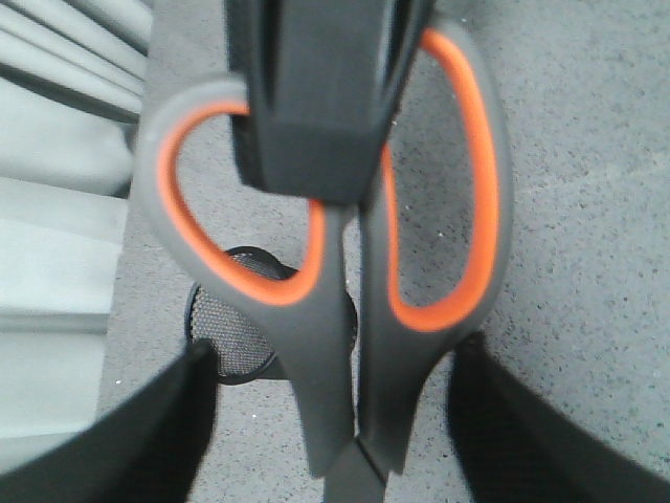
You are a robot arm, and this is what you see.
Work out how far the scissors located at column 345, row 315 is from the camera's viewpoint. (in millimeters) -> 115
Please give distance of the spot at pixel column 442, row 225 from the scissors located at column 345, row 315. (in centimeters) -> 27.9
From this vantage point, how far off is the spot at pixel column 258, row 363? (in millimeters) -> 323
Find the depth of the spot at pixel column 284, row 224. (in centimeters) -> 45.7
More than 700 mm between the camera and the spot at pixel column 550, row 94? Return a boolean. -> False
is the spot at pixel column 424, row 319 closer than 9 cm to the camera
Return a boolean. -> False
